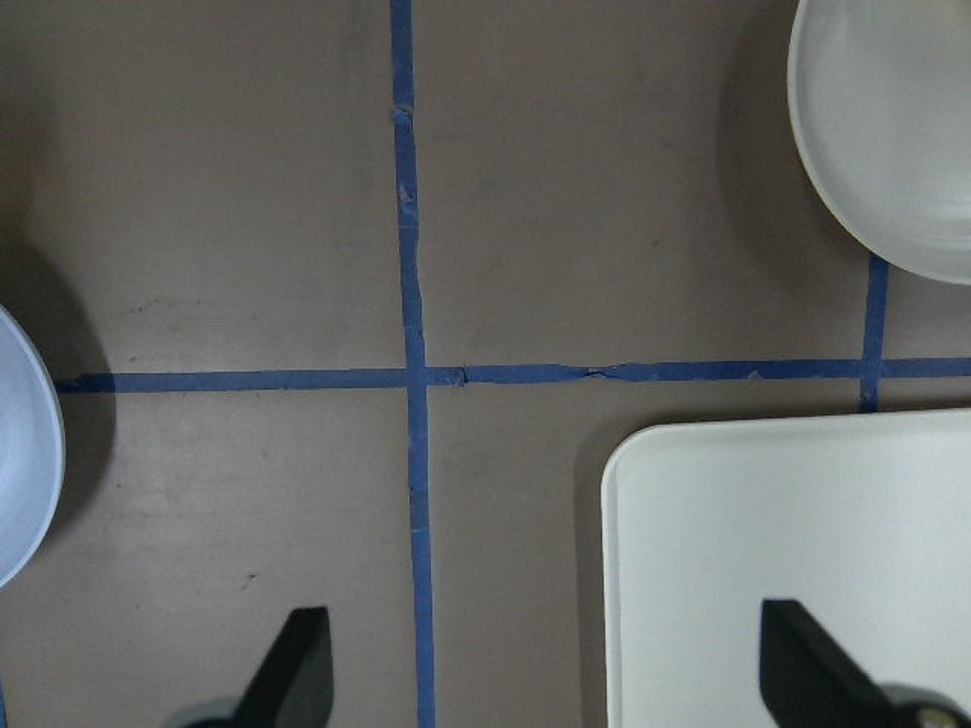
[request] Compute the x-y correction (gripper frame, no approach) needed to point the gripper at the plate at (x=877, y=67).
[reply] right 17.4 centimetres and up 18.4 centimetres
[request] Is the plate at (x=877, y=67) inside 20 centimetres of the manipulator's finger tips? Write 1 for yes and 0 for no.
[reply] 0
